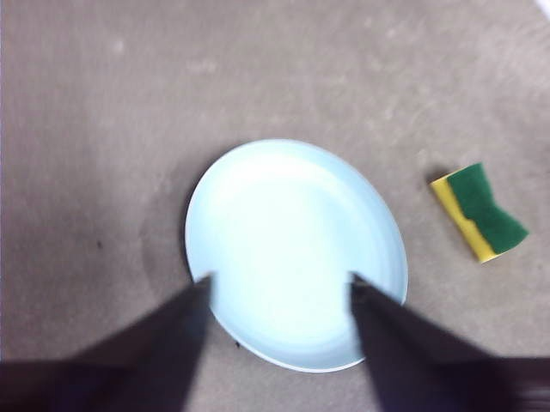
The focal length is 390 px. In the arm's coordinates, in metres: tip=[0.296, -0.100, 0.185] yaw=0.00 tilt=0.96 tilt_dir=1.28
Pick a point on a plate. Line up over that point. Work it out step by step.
Plate: at (292, 252)
Where the gripper would land: (189, 366)
Error right in the picture: about 0.076 m
Error up in the picture: about 0.095 m
Picture right, in the arm's axes = (cos(yaw), sin(yaw)) = (cos(0.00), sin(0.00)) = (1.000, 0.000)
Picture up, in the arm's axes = (-sin(yaw), cos(yaw)) = (0.000, 1.000)
Move = error right * picture right + error up * picture up = 0.076 * (1.000, 0.000) + 0.095 * (0.000, 1.000) = (0.076, 0.095) m
Target = tip + move = (0.296, -0.100) + (0.076, 0.095) = (0.372, -0.005) m
Length of the move = sqrt(0.076^2 + 0.095^2) = 0.122 m
Already lined up (within 0.02 m)? 0.122 >= 0.02, so no
